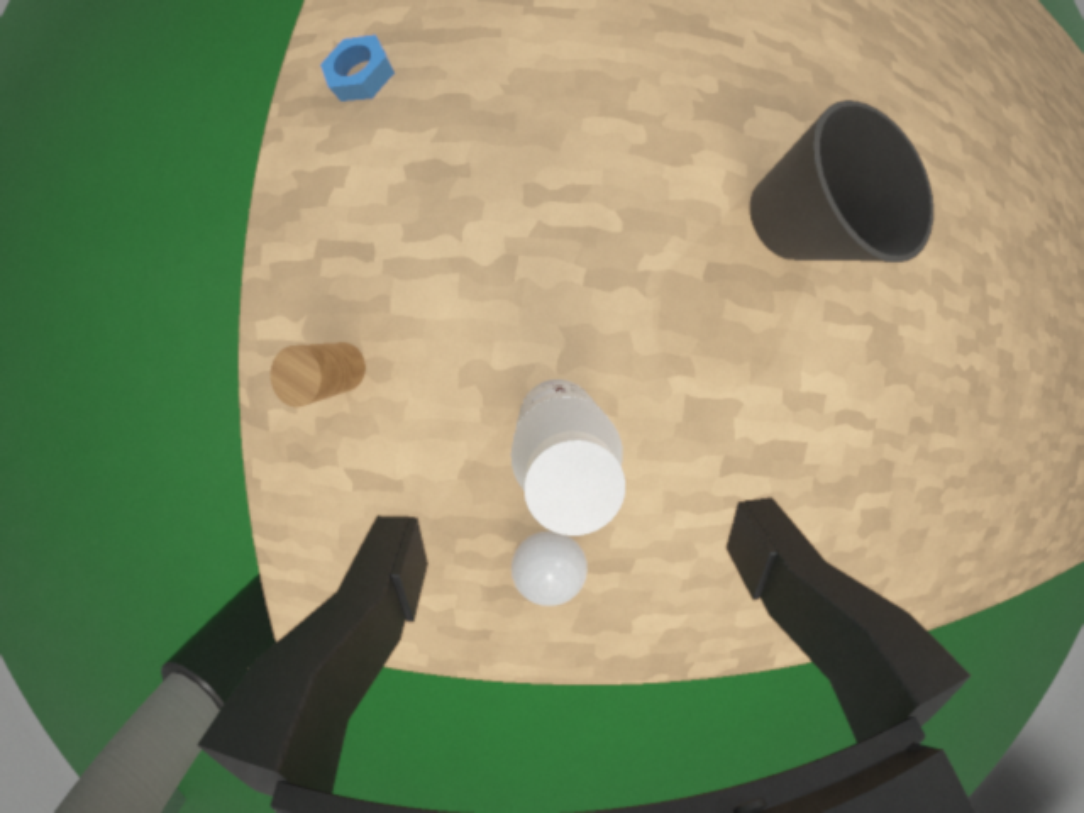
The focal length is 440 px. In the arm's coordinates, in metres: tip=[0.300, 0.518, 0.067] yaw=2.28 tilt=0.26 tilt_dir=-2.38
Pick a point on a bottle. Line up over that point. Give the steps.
Bottle: pixel (568, 461)
Going straight down, the gripper lands at: (577, 517)
Offset right in the image ≈ -0.003 m
Offset up in the image ≈ 0.018 m
Image right, in the arm's axes = (cos(yaw), sin(yaw)) = (cos(2.28), sin(2.28)) = (-0.651, 0.759)
Image up, in the arm's axes = (-sin(yaw), cos(yaw)) = (-0.759, -0.651)
Move = offset right × image right + offset up × image up = -0.003 × (-0.651, 0.759) + 0.018 × (-0.759, -0.651) = (-0.012, -0.014) m
Target = tip + move = (0.300, 0.518) + (-0.012, -0.014) = (0.288, 0.504) m
Length of the move = √((-0.012)² + (-0.014)²) = 0.018 m
Lined up before moving (within 0.02 m)? 0.018 < 0.02, so yes
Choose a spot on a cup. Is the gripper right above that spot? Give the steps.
Cup: pixel (859, 185)
Going straight down, the gripper lands at: (577, 517)
Offset right in the image ≈ 0.173 m
Offset up in the image ≈ 0.144 m
Image right, in the arm's axes = (cos(yaw), sin(yaw)) = (cos(2.28), sin(2.28)) = (-0.651, 0.759)
Image up, in the arm's axes = (-sin(yaw), cos(yaw)) = (-0.759, -0.651)
Move = offset right × image right + offset up × image up = 0.173 × (-0.651, 0.759) + 0.144 × (-0.759, -0.651) = (-0.222, 0.038) m
Target = tip + move = (0.300, 0.518) + (-0.222, 0.038) = (0.078, 0.556) m
Length of the move = √((-0.222)² + 0.038²) = 0.225 m
Lined up (within 0.02 m)? 0.225 ≥ 0.02, so no
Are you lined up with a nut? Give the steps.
Nut: pixel (349, 60)
Going straight down, the gripper lands at: (577, 517)
Offset right in the image ≈ -0.125 m
Offset up in the image ≈ 0.240 m
Image right, in the arm's axes = (cos(yaw), sin(yaw)) = (cos(2.28), sin(2.28)) = (-0.651, 0.759)
Image up, in the arm's axes = (-sin(yaw), cos(yaw)) = (-0.759, -0.651)
Move = offset right × image right + offset up × image up = -0.125 × (-0.651, 0.759) + 0.240 × (-0.759, -0.651) = (-0.101, -0.251) m
Target = tip + move = (0.300, 0.518) + (-0.101, -0.251) = (0.199, 0.267) m
Length of the move = √((-0.101)² + (-0.251)²) = 0.271 m
Lined up (within 0.02 m)? 0.271 ≥ 0.02, so no
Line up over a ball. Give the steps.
Ball: pixel (549, 568)
Going straight down, the gripper lands at: (577, 517)
Offset right in the image ≈ -0.007 m
Offset up in the image ≈ -0.062 m
Image right, in the arm's axes = (cos(yaw), sin(yaw)) = (cos(2.28), sin(2.28)) = (-0.651, 0.759)
Image up, in the arm's axes = (-sin(yaw), cos(yaw)) = (-0.759, -0.651)
Move = offset right × image right + offset up × image up = -0.007 × (-0.651, 0.759) + (-0.062) × (-0.759, -0.651) = (0.052, 0.035) m
Target = tip + move = (0.300, 0.518) + (0.052, 0.035) = (0.352, 0.553) m
Length of the move = √(0.052² + 0.035²) = 0.063 m
Lined up before moving (within 0.02 m)? 0.063 ≥ 0.02, so no
